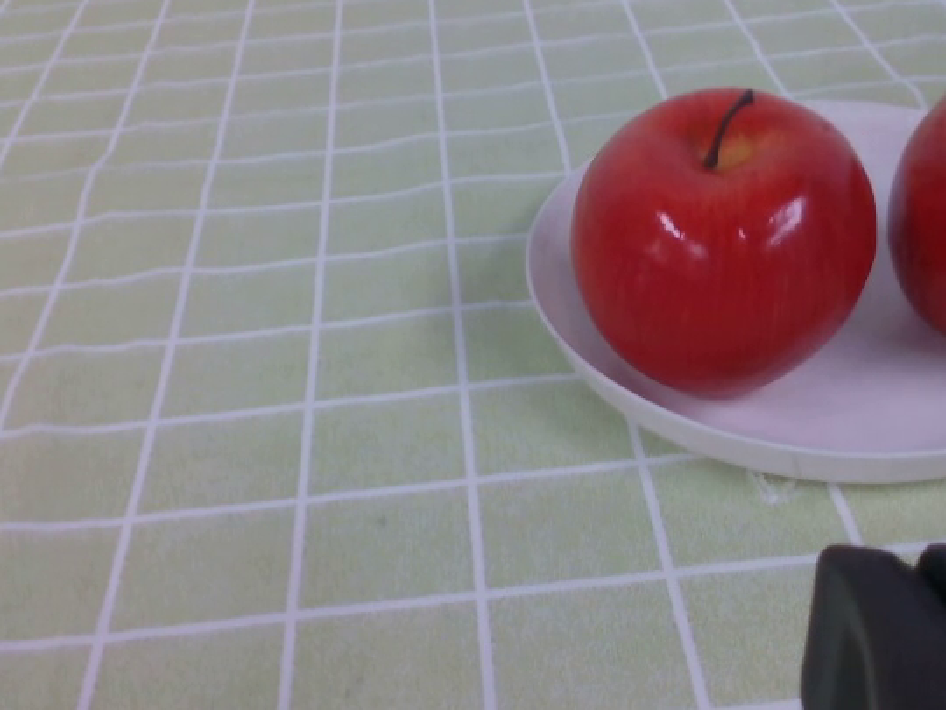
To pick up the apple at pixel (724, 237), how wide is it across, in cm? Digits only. 8.1
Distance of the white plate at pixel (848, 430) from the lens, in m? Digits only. 0.296
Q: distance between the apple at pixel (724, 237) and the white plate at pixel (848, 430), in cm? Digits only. 7.3
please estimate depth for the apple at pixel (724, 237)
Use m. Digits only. 0.262
